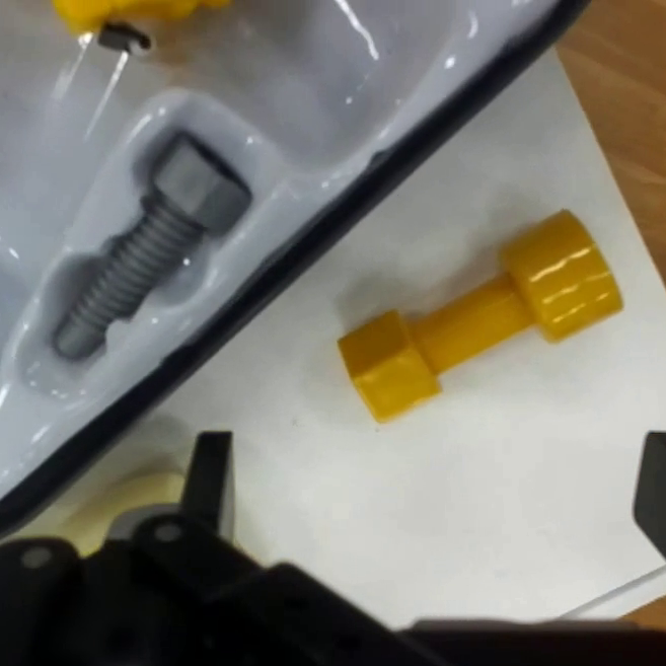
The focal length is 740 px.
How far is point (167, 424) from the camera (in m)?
0.221
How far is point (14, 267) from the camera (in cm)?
18.8
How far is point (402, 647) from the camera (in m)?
0.084
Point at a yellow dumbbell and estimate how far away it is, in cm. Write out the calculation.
Location: (555, 290)
Edge pixels: (352, 380), (601, 255)
Span in pixels = √((601 - 352)² + (380 - 255)²) = 279 px
Actual span ≈ 6.7 cm
Distance from the camera = focal length · actual span / span in pixels = 740 · 6.7 / 279 = 17.8 cm
